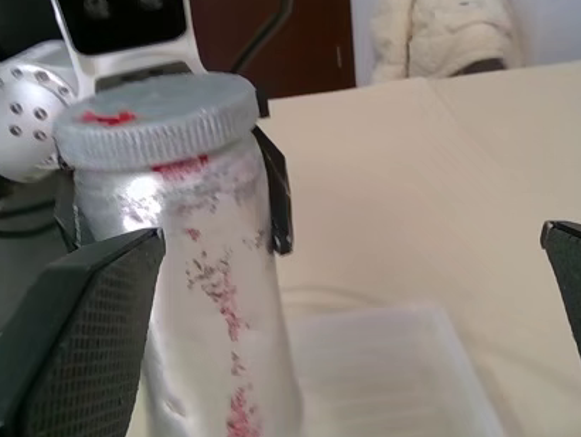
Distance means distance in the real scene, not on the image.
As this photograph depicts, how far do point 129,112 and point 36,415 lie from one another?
0.326 ft

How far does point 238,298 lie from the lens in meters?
0.156

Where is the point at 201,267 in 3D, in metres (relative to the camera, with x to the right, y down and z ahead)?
(-0.023, 0.012, 0.146)

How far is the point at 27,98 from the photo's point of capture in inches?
10.69

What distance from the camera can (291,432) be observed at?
0.600 ft

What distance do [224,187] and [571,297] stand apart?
8.4 centimetres

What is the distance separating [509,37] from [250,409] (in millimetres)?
1162

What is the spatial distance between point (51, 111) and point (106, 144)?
162mm

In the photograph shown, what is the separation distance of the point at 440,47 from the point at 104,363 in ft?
3.956

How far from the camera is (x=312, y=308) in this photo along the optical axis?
1.293 feet

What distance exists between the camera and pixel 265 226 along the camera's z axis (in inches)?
6.31

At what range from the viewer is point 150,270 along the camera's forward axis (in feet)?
0.326

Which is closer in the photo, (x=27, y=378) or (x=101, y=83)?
(x=27, y=378)

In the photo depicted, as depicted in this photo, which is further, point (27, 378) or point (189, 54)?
point (189, 54)

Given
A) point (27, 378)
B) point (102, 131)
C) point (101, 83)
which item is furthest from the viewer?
point (101, 83)

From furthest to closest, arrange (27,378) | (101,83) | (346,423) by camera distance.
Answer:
(346,423) > (101,83) > (27,378)

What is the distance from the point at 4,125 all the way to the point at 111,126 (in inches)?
6.88

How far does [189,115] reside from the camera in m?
0.134

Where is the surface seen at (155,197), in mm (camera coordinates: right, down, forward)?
(-33, -5, 136)

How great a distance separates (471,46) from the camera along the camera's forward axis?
1.111 meters

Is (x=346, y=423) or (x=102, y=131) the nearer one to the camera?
(x=102, y=131)

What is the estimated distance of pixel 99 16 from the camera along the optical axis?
0.183 metres

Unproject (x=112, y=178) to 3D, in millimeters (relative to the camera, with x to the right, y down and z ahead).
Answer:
(-43, -10, 136)
